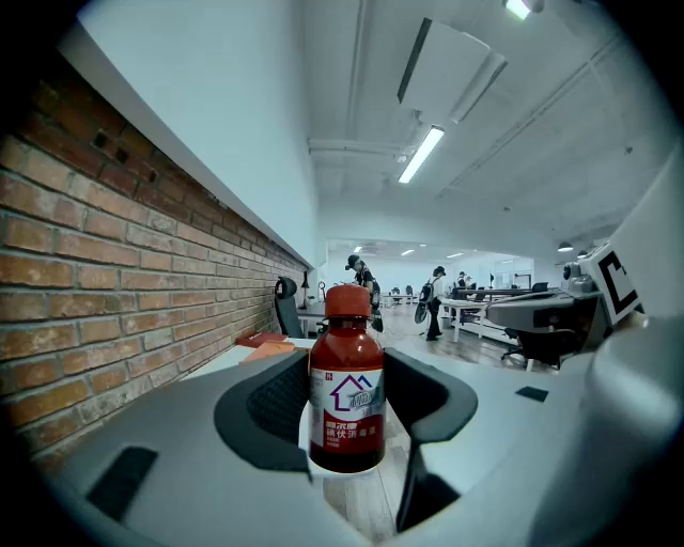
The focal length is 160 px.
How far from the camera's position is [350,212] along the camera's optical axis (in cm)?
323.9

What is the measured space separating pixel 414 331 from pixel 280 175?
3837 millimetres

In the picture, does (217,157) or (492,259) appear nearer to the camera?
(217,157)

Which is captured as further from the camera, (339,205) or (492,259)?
(492,259)

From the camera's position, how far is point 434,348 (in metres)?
2.421

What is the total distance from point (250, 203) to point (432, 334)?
3.612 m

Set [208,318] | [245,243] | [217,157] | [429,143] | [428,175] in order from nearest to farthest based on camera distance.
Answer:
[217,157] → [208,318] → [245,243] → [429,143] → [428,175]

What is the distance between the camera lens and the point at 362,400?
72 mm

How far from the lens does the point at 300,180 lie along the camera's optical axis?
4.923 feet

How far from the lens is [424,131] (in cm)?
155.7

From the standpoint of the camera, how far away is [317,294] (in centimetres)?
320.1

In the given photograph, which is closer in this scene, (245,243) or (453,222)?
(245,243)

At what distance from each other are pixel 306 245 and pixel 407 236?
2.238 m

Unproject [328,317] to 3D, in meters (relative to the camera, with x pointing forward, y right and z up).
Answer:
(0.089, -0.009, -0.026)

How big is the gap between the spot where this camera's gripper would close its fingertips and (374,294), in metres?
2.077

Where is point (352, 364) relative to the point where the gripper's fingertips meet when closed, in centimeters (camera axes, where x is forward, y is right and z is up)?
(-3.4, -0.4, 0.6)

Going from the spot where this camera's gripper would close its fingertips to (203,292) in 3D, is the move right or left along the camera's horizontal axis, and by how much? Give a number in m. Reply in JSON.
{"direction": "left", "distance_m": 0.559}

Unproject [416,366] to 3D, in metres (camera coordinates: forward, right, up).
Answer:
(0.066, 0.034, -0.045)

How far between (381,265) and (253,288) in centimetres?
400.7

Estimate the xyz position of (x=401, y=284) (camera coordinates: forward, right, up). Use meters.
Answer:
(4.603, 1.700, -0.362)

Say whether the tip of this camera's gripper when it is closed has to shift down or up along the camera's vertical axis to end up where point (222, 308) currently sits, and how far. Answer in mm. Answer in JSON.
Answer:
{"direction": "down", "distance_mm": 113}

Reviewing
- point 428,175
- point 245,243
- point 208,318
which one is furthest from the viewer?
point 428,175

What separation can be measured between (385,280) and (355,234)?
1.942 m

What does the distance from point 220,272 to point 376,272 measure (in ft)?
13.886

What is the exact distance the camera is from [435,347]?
246.6 centimetres

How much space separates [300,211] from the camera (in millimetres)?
1625

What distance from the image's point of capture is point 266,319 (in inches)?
45.56
